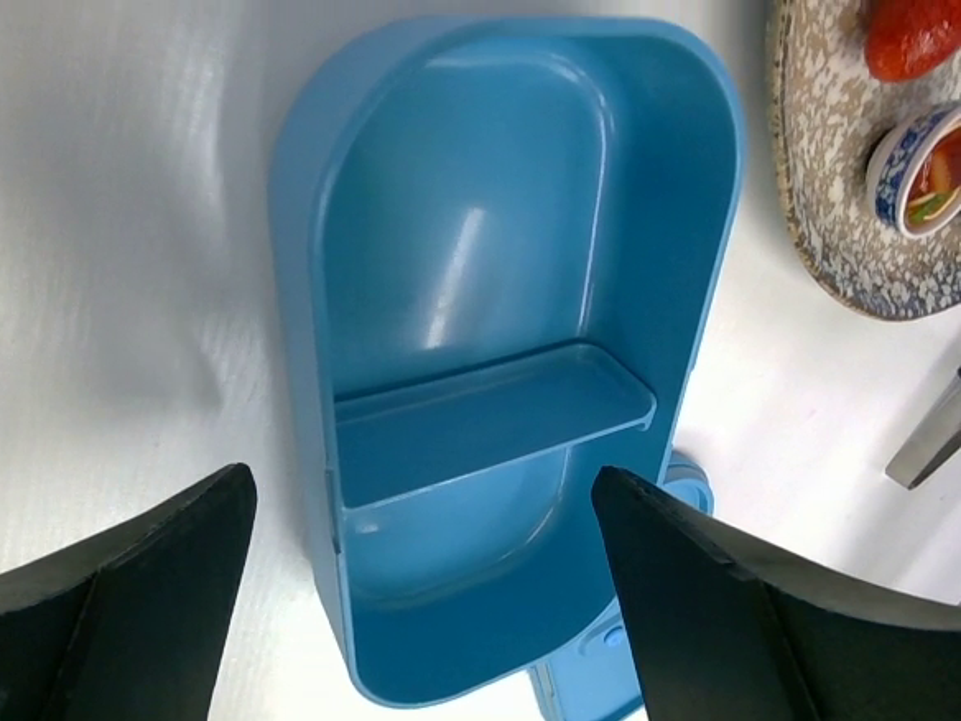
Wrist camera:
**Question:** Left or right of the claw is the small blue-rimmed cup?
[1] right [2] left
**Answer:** [1]

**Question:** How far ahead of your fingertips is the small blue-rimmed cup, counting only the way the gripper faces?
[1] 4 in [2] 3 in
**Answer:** [1]

